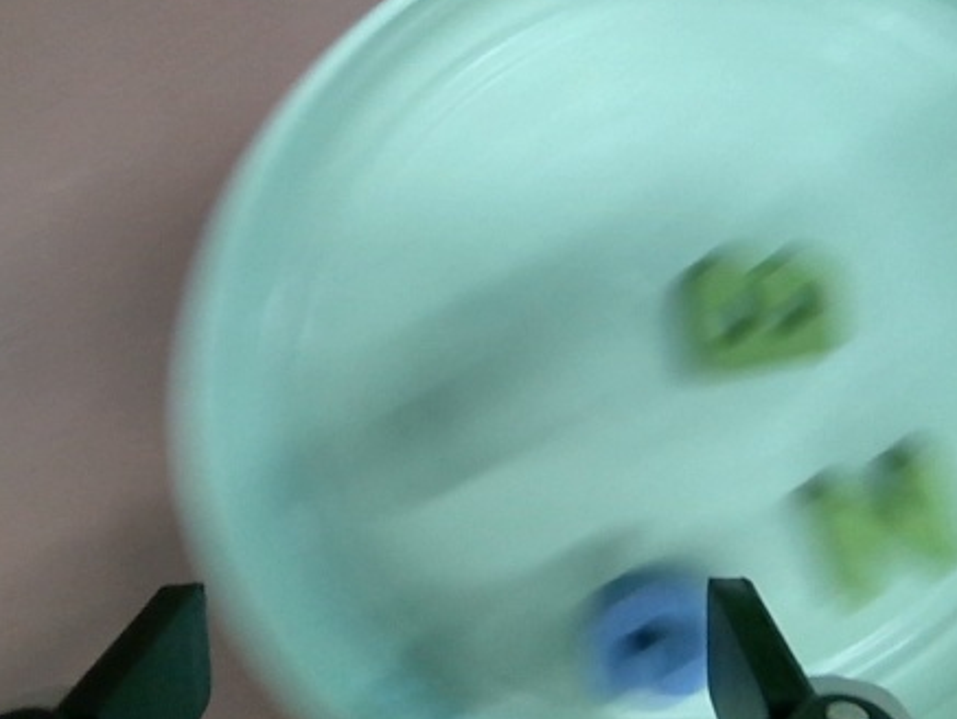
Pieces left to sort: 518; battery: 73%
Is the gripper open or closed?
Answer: Open
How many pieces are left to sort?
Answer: There are 518 pieces left to sort.
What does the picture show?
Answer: A blurry view past two dark gripper fingers of a pale teal plate holding two green letter-like pieces and a round blue piece, on a brownish surface.
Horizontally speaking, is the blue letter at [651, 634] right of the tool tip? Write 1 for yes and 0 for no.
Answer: 1
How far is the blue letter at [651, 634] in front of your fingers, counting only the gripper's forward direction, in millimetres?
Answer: About 24 mm
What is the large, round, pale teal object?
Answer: A plate or shallow dish
